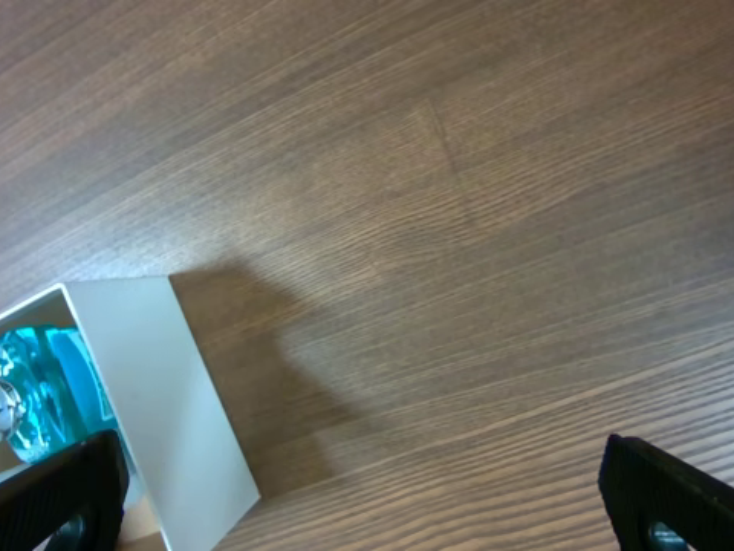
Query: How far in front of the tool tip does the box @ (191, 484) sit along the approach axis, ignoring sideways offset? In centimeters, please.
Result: 15.6
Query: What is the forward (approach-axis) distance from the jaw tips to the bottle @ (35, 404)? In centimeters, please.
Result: 12.9
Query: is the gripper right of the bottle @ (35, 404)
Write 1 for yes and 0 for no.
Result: 1
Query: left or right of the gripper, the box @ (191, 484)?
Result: left
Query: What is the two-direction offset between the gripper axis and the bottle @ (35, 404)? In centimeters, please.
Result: left by 17.6 / down by 9.5
